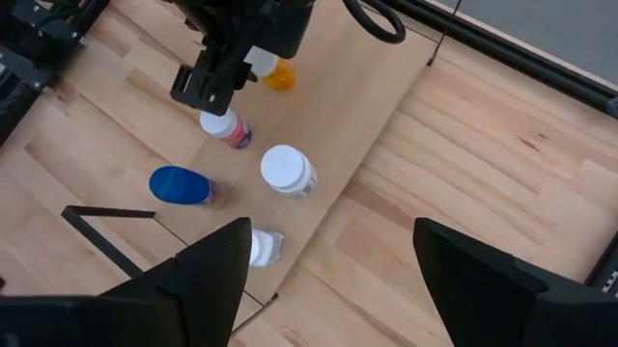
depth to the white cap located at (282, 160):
31.5 centimeters
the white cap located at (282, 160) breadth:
4.3 centimeters
